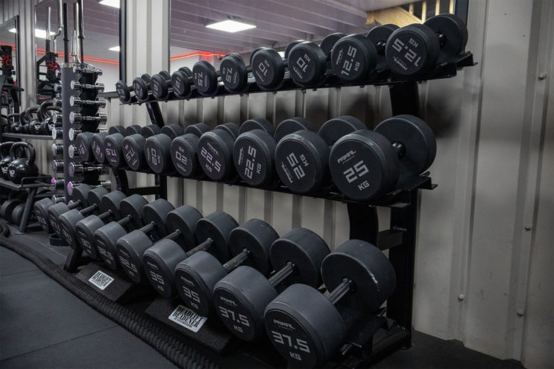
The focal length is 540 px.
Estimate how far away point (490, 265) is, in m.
2.05
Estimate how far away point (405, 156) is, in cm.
191.4
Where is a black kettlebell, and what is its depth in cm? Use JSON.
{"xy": [22, 164], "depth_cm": 358.7}
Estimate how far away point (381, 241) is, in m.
1.95
